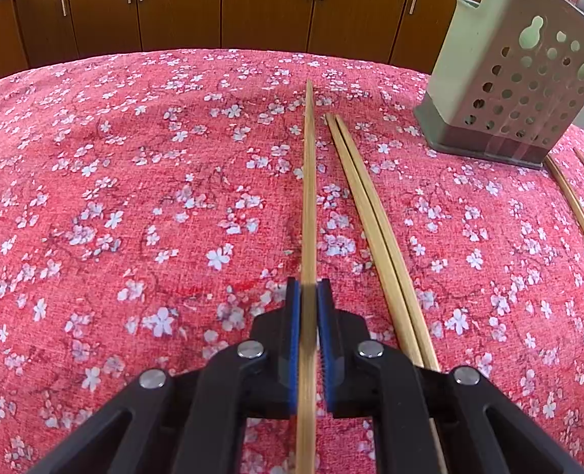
depth at the spot at pixel (x=275, y=89): 217 mm.
farther target (the chopstick at pixel (x=308, y=197), the spot at pixel (x=128, y=82)): The spot at pixel (x=128, y=82).
spatial distance the spot at pixel (x=218, y=379) to the chopstick at pixel (x=308, y=197): 108 mm.
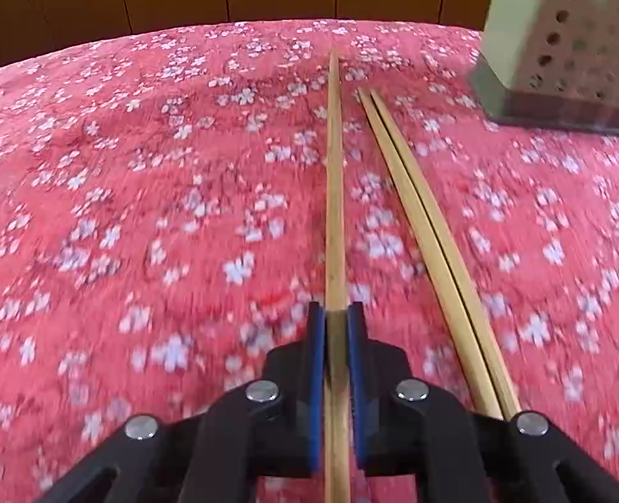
depth at the spot at pixel (x=252, y=318): 133 mm.
spatial distance the red floral tablecloth at pixel (x=83, y=220) to the perforated grey utensil holder at pixel (x=590, y=23): 272 mm.
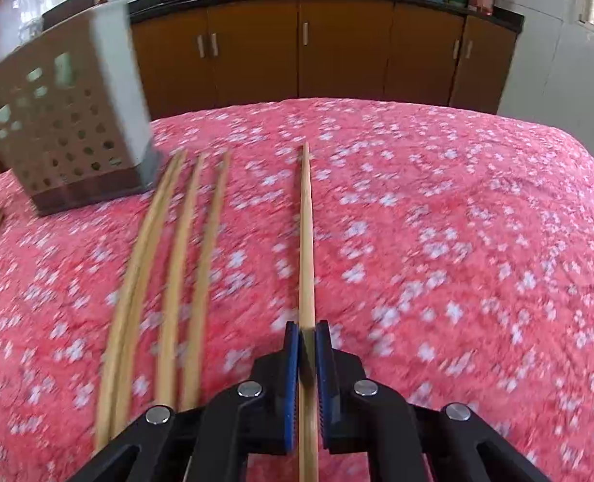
depth at the spot at pixel (x=61, y=313): 133 mm.
spatial distance the spot at pixel (x=143, y=405) to the spot at pixel (x=171, y=25): 1363 mm.
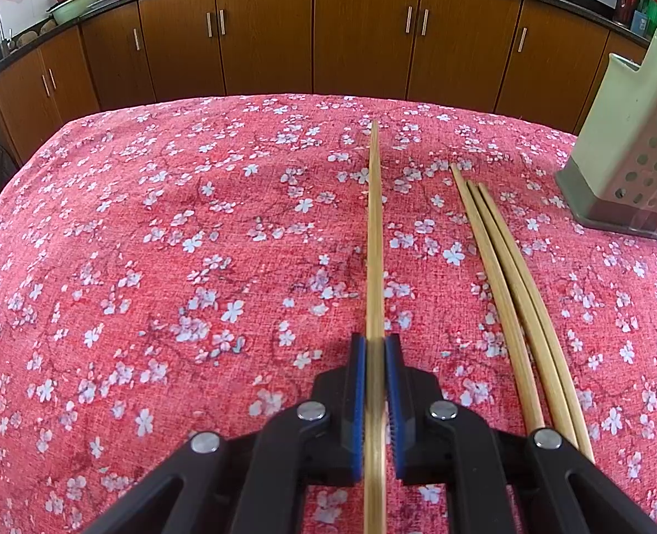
depth at the table at pixel (x=152, y=263): 157 mm.
spatial distance the spot at pixel (x=218, y=40) to the spot at pixel (x=164, y=521): 1475 mm.
